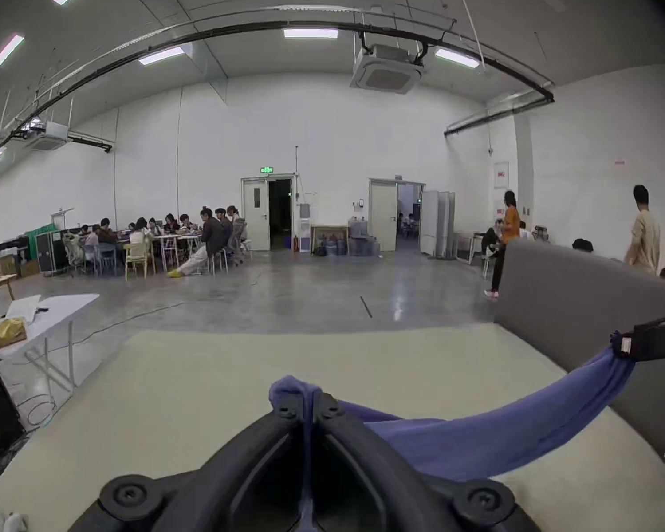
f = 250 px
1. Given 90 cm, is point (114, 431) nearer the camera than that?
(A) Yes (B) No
(A)
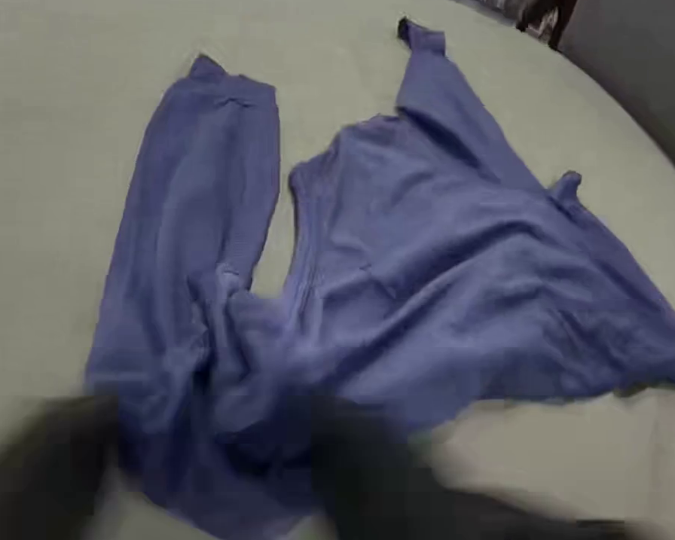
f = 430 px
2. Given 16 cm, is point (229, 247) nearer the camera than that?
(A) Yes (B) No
(B)
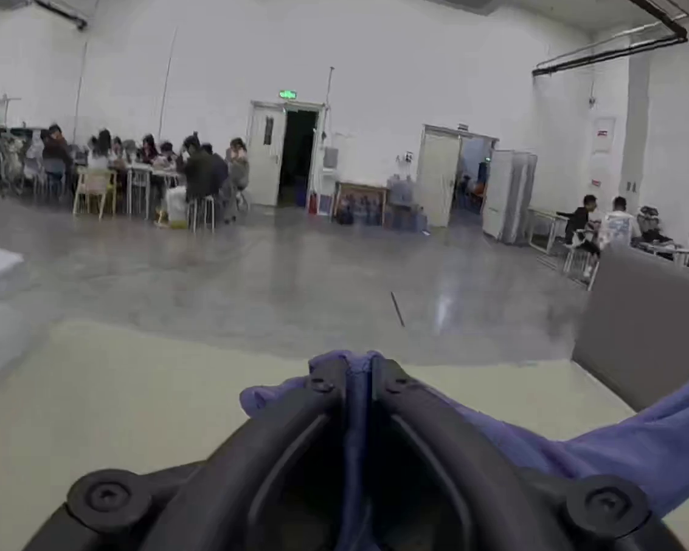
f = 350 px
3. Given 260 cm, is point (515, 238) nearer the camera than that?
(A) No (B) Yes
(A)
